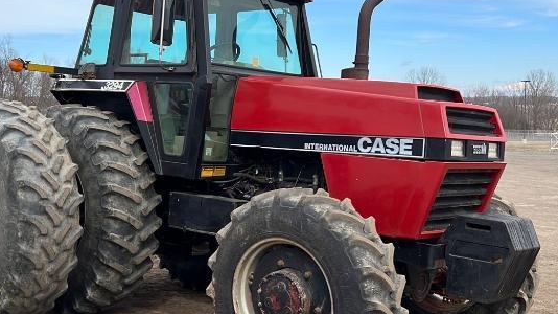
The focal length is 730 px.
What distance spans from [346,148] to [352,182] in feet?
0.74

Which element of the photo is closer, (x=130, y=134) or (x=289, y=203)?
(x=289, y=203)

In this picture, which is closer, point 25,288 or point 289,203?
point 289,203

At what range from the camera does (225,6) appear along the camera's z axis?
5.63 metres

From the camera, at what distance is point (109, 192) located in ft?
17.4

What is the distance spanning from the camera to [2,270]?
505 centimetres

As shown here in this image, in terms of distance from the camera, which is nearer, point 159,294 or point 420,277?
point 420,277

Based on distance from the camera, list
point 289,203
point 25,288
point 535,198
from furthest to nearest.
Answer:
1. point 535,198
2. point 25,288
3. point 289,203

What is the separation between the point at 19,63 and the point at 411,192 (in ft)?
12.4

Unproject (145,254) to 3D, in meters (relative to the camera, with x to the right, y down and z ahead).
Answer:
(-1.01, 0.74, 5.46)

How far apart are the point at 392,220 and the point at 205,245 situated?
2.31 meters

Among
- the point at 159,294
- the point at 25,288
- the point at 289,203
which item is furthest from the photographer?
the point at 159,294

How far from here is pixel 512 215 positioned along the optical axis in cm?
525

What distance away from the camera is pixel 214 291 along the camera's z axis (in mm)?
4564

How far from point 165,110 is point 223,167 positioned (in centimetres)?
63

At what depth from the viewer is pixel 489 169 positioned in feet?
15.8

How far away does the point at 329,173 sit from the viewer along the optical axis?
15.7ft

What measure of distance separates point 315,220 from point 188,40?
2.02 meters

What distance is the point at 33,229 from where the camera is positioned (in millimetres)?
4935

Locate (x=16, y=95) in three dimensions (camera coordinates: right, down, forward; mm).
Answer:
(-18994, -4421, 51754)

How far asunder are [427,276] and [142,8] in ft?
10.2

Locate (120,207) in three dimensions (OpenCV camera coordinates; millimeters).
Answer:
(-1168, 373, 5303)

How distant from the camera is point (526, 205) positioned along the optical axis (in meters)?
15.5
